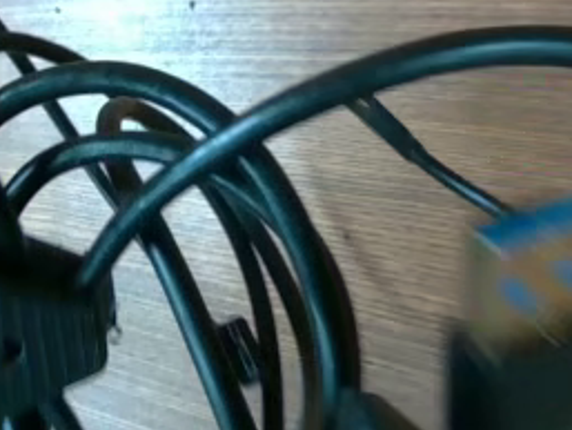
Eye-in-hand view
Is it point (136, 257) or point (41, 279) that's closer to the camera? point (41, 279)
Does point (541, 81) appear closer to the camera than point (223, 85) in this picture? True or false? true
distance camera point (130, 43)
(Unit: inches) Number only. 14.3
depth from camera for point (210, 284)
(Unit: inches) Number only. 13.8
distance from point (223, 85) to point (136, 257), in inches? Number only. 3.8
Report the depth value at point (123, 275). (Unit: inches) Number only. 14.5
Report the point-to-point distance between point (130, 43) and point (210, 284). (Unit: inches) Number only. 5.1
